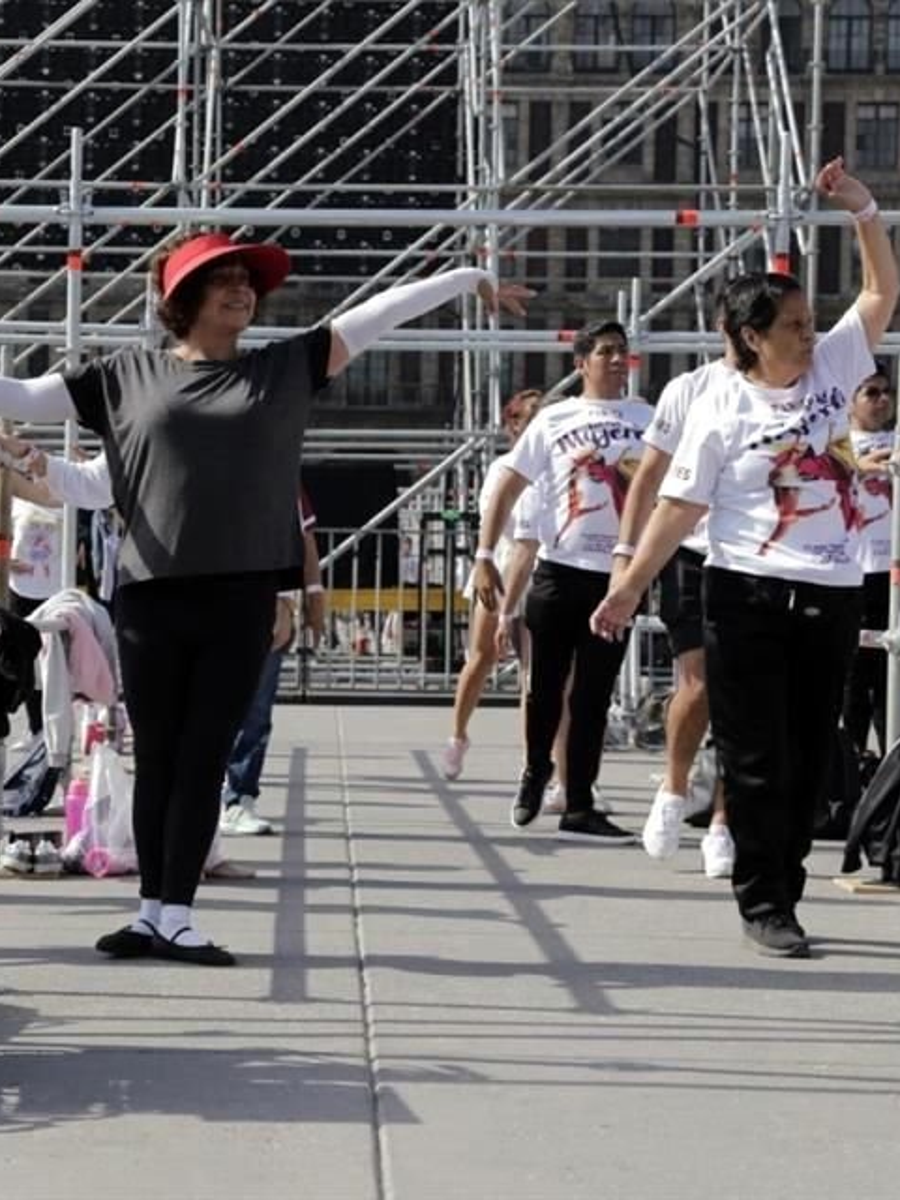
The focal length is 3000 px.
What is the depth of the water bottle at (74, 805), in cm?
906.2
